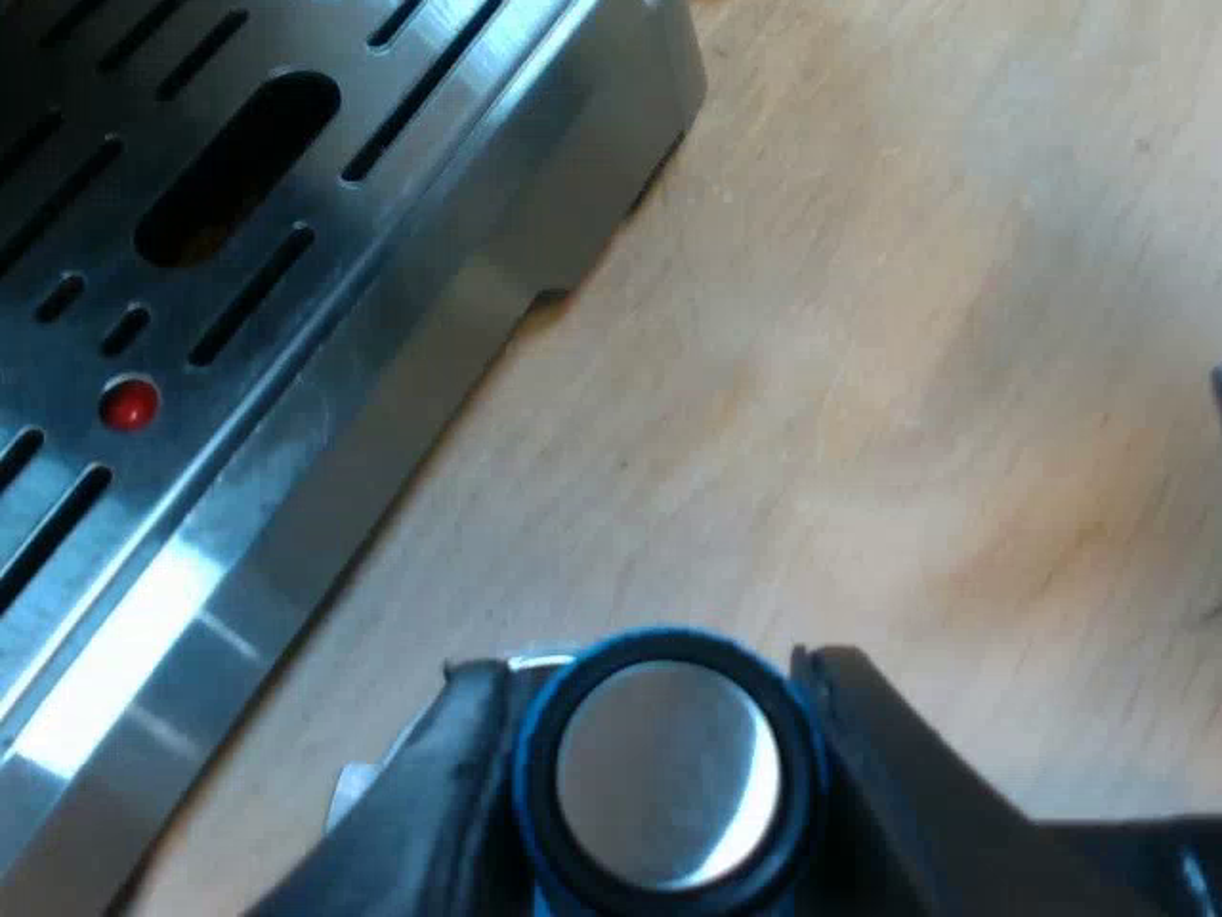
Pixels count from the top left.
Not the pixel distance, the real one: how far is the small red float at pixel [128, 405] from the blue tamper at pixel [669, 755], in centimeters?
I'd say 15.8 cm.

